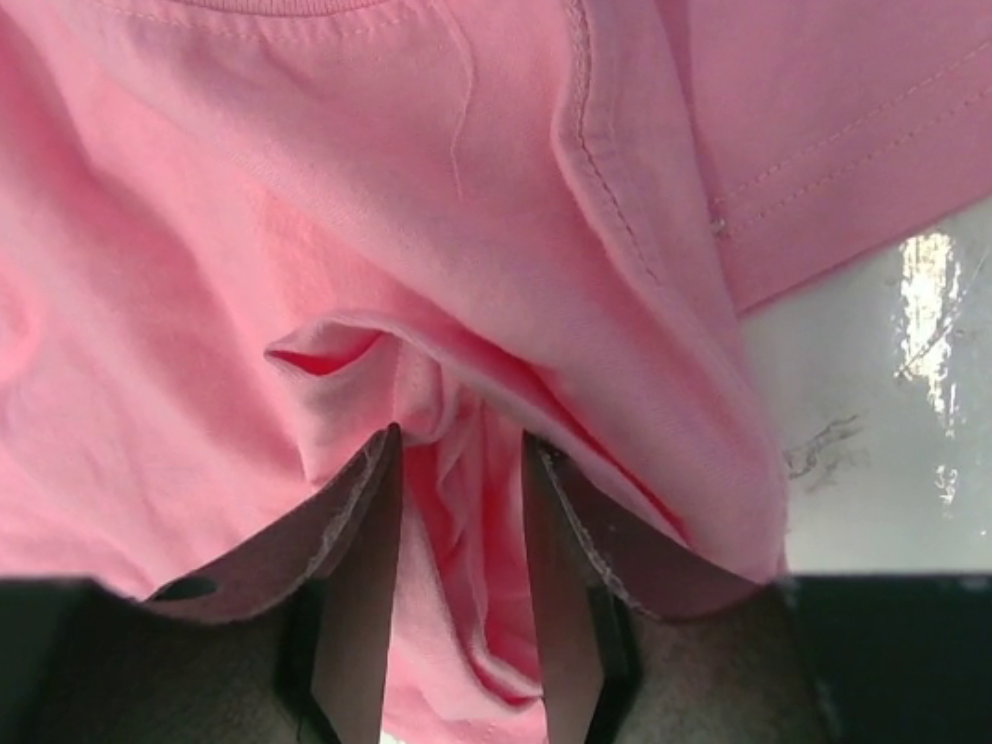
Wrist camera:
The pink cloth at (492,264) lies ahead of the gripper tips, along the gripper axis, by 1.3 centimeters.
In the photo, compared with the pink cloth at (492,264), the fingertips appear lower.
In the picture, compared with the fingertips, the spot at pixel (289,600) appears lower.
